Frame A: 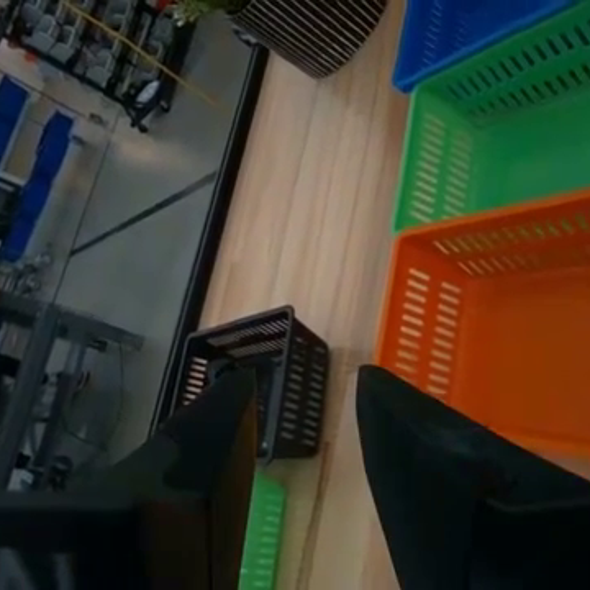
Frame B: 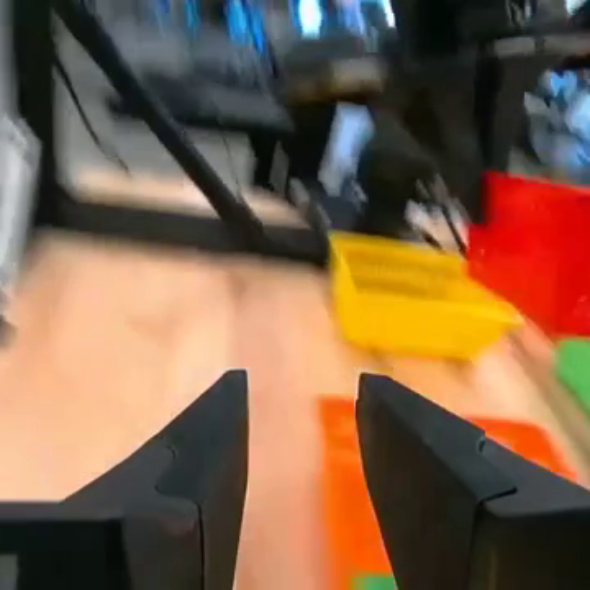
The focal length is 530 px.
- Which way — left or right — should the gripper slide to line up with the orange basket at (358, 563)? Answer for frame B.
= right
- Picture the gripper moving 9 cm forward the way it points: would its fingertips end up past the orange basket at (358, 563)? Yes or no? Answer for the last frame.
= No.
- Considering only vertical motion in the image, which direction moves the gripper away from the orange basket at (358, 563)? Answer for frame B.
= up
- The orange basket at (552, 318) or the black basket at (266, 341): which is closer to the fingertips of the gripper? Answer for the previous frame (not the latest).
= orange basket
